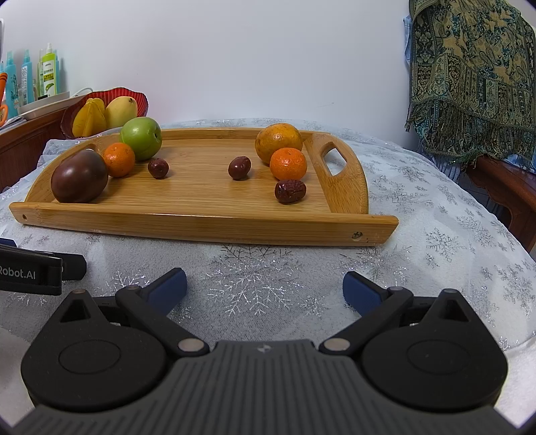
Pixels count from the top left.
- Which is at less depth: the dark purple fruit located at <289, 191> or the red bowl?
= dark purple fruit
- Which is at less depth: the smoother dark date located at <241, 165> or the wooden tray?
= wooden tray
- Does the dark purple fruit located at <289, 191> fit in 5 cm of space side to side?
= Yes
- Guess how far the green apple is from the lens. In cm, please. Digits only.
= 26.4
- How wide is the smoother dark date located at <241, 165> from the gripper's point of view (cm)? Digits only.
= 2.6
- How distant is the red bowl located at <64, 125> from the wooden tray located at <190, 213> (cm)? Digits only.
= 49.7
